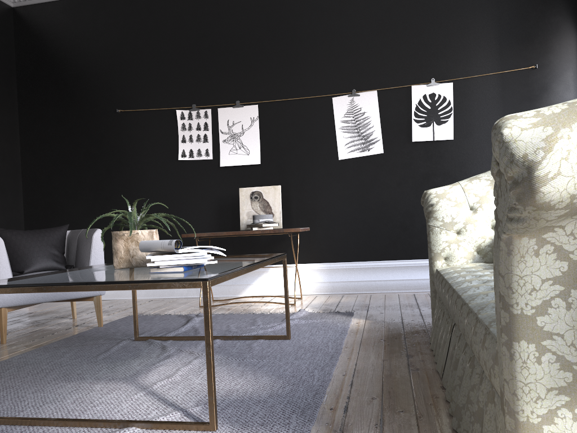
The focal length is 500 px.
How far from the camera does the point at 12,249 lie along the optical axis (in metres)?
3.96

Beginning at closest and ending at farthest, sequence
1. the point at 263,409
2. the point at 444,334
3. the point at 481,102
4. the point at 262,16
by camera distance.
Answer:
the point at 263,409 → the point at 444,334 → the point at 481,102 → the point at 262,16

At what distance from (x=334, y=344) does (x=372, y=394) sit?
908 mm

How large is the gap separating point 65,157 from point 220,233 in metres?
2.48

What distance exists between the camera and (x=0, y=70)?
574cm

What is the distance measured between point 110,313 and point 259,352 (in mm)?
2340

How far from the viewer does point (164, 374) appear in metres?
2.58

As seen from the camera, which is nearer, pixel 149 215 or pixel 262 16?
pixel 149 215

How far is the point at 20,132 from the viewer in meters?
5.98

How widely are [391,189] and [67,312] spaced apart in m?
3.49

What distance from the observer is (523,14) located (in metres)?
4.88

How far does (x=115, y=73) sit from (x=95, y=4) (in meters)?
0.84

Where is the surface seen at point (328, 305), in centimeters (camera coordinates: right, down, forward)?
(36, 72, 451)

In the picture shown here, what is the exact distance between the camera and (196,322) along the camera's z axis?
156 inches

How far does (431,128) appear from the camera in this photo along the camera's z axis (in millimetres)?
5042

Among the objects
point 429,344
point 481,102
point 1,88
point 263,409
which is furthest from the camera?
point 1,88

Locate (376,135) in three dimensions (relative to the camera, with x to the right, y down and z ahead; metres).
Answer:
(0.91, -0.94, 5.16)

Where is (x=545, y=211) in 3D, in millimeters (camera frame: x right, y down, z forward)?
(472, -28, 918)

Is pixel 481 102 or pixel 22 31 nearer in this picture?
pixel 481 102

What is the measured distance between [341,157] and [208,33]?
202 cm

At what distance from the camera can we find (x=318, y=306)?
14.7 feet

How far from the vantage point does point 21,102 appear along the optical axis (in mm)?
5969
